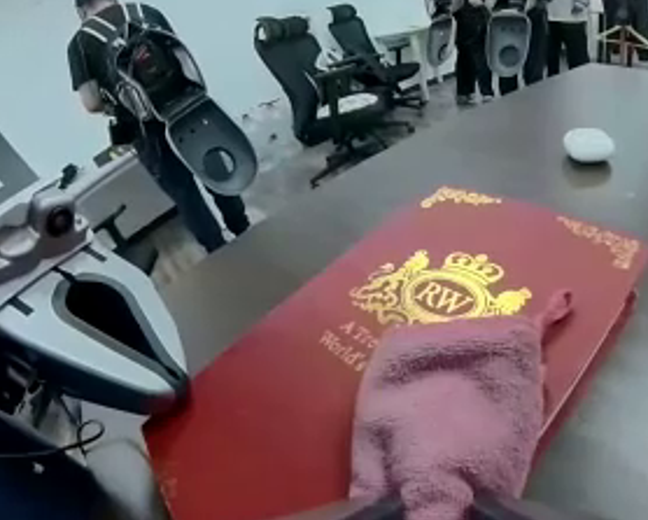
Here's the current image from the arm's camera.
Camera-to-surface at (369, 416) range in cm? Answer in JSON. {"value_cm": 12.0}
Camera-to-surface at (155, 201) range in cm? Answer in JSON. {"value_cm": 306.1}
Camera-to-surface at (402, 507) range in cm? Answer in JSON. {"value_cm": 9.0}
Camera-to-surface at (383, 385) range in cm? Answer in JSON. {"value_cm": 12.5}
